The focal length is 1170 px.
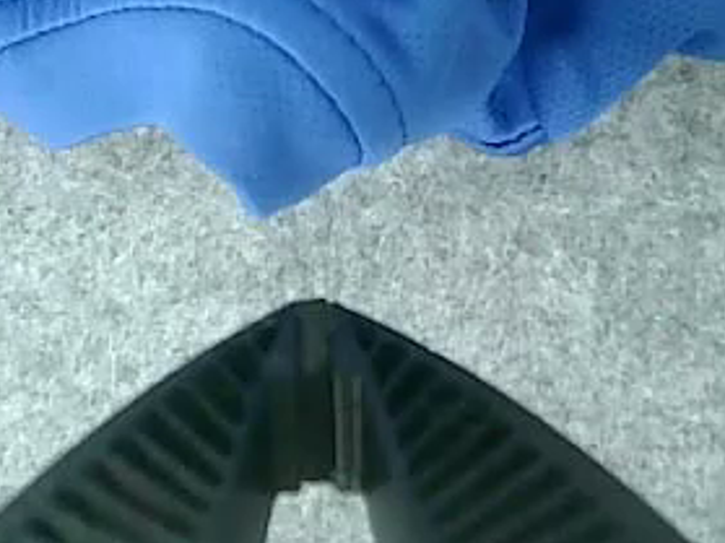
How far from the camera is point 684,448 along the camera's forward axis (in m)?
0.20

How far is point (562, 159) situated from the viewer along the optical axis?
193 millimetres

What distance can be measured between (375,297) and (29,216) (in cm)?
6.3

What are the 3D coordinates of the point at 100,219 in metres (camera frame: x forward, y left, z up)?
(0.207, 0.046, 0.009)

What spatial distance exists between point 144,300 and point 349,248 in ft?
0.13

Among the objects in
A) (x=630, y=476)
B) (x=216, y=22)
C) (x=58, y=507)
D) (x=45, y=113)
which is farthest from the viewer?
(x=630, y=476)

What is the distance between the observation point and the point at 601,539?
9.6 centimetres

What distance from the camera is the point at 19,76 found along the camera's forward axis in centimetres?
18.3

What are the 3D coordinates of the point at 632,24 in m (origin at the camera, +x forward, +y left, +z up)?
(0.161, -0.038, 0.035)

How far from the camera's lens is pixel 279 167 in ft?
0.47

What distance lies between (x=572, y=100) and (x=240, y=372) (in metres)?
0.07

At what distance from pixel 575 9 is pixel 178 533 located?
0.324 feet

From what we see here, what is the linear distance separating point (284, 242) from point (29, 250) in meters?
0.05

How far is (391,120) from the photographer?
149 mm

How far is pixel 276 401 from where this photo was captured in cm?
12.0

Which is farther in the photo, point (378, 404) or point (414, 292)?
point (414, 292)

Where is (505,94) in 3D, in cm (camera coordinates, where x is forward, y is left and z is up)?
(17.4, -2.1, 2.6)

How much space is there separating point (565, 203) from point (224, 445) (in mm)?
100

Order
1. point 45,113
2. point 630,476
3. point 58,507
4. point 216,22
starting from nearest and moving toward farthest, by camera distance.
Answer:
point 58,507
point 216,22
point 45,113
point 630,476

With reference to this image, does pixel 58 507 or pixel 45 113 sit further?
pixel 45 113

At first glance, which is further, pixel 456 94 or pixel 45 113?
pixel 45 113

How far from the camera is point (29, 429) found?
22.2 centimetres

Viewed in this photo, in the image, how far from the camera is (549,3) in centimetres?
16.6
